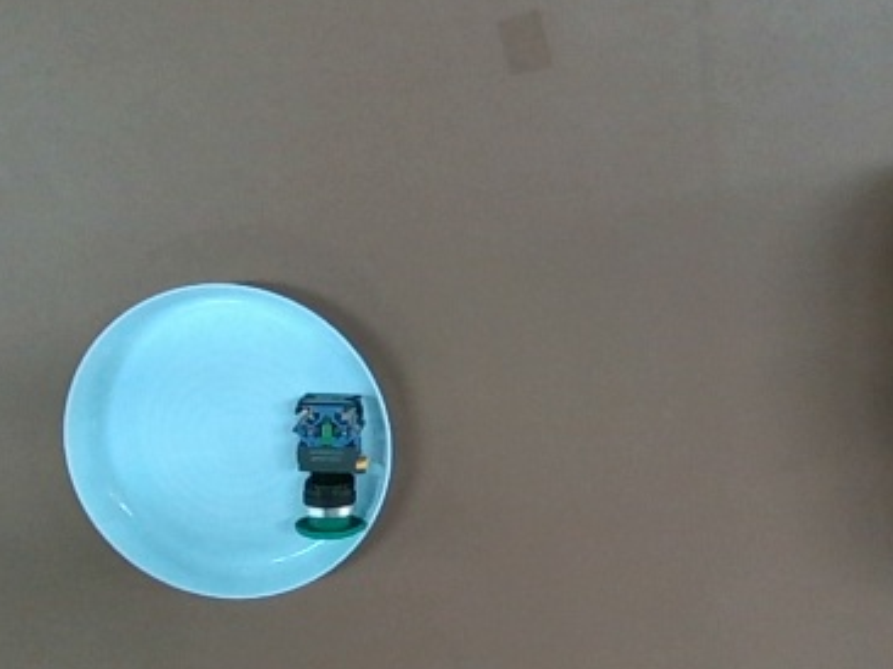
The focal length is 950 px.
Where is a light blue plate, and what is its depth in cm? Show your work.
Pixel: (179, 416)
Edges: (64, 440), (391, 440)
Span in pixels = 391 − 64 = 327 px
Real span ≈ 18.6 cm
Distance from the camera = focal length × real span / span in pixels = 950 × 18.6 / 327 = 54.0 cm
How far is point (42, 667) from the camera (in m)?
0.580
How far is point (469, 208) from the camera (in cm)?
52.3
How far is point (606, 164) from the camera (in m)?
0.518
